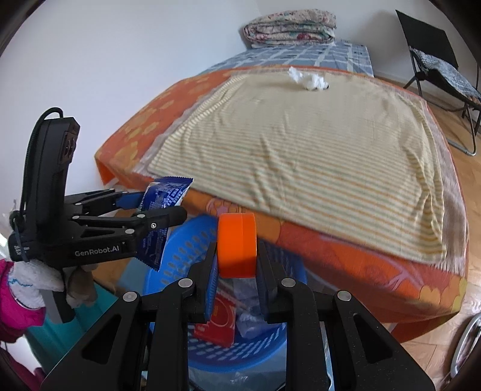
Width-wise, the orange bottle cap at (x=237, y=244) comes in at 0.02 m.
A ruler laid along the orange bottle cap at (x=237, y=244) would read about 0.04 m.
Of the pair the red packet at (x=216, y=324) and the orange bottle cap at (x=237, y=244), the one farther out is the red packet.
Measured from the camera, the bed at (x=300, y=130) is 0.28 m away.
